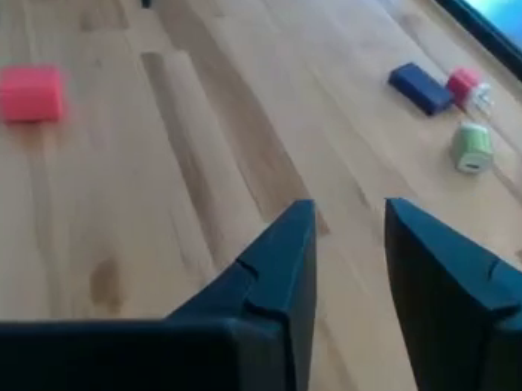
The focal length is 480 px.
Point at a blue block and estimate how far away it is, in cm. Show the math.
Position in the image: (411, 81)
Edge pixels: (396, 68), (445, 109)
Span in pixels = sqrt((445 - 396)^2 + (109 - 68)^2) = 64 px
Real span: about 6.5 cm
Distance = focal length * real span / span in pixels = 480 * 6.5 / 64 = 48.8 cm
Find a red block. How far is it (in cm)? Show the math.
Position in the image: (30, 83)
Edge pixels: (30, 66), (30, 121)
Span in pixels = 121 - 66 = 55 px
Real span: about 4.1 cm
Distance = focal length * real span / span in pixels = 480 * 4.1 / 55 = 35.8 cm
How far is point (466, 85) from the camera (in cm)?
48.5
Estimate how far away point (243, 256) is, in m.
0.08
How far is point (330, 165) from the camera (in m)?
0.40
